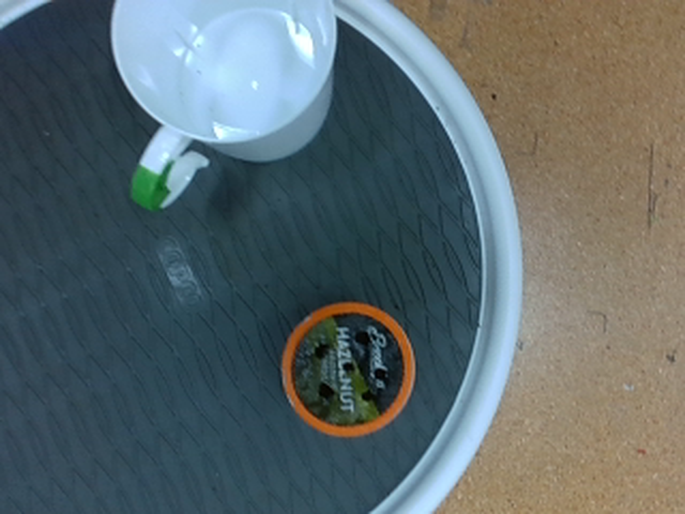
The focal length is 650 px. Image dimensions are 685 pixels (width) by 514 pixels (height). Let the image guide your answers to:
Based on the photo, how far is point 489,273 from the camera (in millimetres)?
290

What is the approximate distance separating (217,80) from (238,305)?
0.323 feet

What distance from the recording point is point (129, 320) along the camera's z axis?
0.961 ft

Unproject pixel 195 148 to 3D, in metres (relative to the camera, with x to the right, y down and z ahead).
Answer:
(-0.070, -0.048, 0.291)

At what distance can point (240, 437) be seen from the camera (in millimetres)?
292

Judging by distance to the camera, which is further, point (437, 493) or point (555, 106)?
point (555, 106)

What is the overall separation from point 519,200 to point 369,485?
255mm

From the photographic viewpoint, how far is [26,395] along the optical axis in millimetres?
292

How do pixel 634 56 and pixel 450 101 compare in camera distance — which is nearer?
pixel 450 101

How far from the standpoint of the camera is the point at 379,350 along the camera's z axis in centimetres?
25.0

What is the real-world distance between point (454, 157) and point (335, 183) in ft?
0.181

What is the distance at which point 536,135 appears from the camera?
0.473 m

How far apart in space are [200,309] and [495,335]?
0.429ft

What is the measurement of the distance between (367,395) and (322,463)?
0.060 metres

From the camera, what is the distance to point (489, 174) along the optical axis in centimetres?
28.5

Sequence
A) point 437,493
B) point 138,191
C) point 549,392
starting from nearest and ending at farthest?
1. point 138,191
2. point 437,493
3. point 549,392

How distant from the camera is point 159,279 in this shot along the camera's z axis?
0.293 meters

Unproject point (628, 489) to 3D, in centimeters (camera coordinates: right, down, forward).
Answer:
(19.4, 16.4, 46.6)

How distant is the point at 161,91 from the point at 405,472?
18.8 centimetres

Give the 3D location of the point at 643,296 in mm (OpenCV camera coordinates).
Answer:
(207, 29, 471)

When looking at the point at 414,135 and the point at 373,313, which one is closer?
the point at 373,313

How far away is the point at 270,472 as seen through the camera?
0.292 meters

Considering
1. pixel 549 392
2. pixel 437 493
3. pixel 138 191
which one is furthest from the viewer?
pixel 549 392
